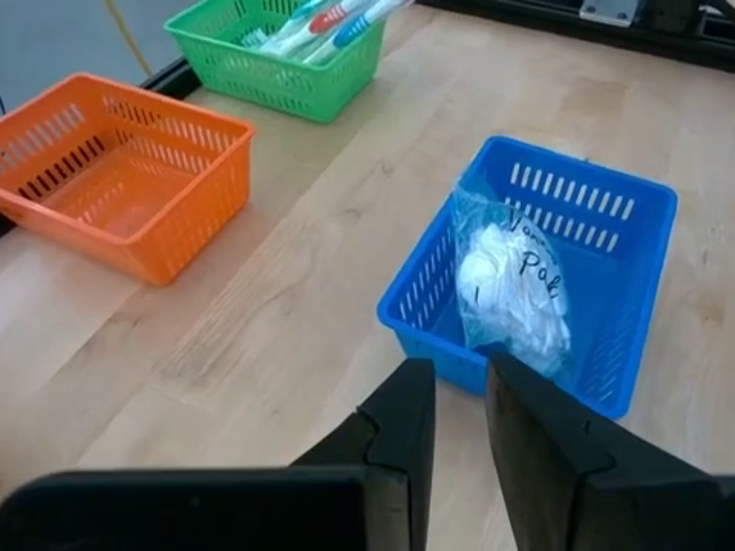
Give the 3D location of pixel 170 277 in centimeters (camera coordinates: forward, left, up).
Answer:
(30.8, 11.7, -0.2)

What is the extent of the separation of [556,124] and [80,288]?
0.361 m

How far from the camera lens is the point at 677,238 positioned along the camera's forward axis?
312 mm

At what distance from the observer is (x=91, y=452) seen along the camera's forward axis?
0.249 meters

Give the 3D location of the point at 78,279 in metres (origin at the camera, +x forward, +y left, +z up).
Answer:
(0.318, 0.175, -0.002)

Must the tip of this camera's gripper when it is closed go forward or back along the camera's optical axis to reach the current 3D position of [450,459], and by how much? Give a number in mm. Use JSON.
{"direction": "forward", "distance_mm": 126}

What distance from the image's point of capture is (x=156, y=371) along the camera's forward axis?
275mm

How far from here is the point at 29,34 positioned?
2.320m

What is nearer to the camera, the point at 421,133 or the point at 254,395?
the point at 254,395

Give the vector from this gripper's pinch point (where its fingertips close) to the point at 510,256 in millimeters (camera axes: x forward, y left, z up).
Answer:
(126, -49, 29)

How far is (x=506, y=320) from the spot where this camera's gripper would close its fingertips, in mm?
127

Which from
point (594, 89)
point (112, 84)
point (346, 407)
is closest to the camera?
point (346, 407)

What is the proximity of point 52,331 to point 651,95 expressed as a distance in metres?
0.481

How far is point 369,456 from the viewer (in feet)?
0.201

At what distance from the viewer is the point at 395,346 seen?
27.4 centimetres

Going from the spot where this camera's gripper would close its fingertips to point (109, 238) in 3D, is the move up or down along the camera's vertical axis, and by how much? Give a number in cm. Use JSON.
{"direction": "up", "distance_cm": 3.9}

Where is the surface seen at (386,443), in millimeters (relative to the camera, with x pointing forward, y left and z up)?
(65, -3, -22)

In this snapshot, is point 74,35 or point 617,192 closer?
point 617,192

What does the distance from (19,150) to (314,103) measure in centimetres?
19.7

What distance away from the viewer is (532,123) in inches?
15.57

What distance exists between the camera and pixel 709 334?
0.265m

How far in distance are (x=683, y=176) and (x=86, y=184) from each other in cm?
43.3

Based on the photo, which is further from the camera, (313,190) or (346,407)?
(313,190)

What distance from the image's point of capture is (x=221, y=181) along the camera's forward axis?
1.004 feet

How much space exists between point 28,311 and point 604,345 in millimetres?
324

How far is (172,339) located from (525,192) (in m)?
0.227

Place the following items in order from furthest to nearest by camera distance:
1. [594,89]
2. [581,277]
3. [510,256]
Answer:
1. [594,89]
2. [581,277]
3. [510,256]
